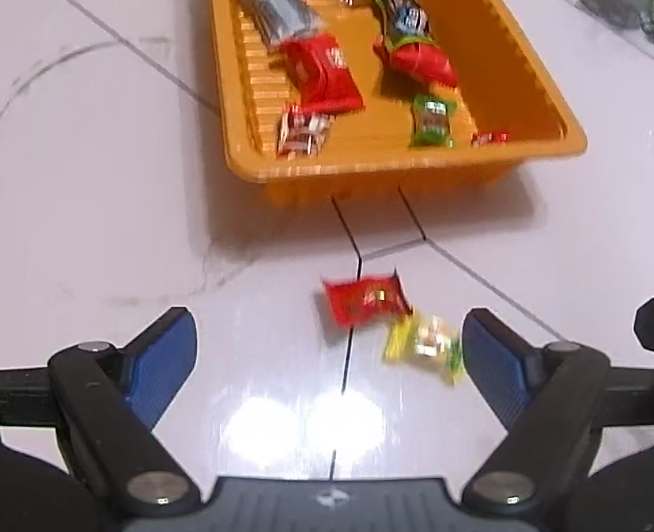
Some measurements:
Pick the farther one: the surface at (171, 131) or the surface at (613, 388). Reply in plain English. It's the surface at (171, 131).
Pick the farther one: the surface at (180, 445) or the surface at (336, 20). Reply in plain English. It's the surface at (336, 20).
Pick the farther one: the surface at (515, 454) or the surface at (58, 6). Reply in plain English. It's the surface at (58, 6).
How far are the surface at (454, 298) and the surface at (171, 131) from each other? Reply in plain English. Roughly 205 millimetres in a straight line.
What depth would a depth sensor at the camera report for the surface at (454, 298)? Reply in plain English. Looks like 342 millimetres.
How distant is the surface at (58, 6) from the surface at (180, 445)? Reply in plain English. My estimate is 349 millimetres.
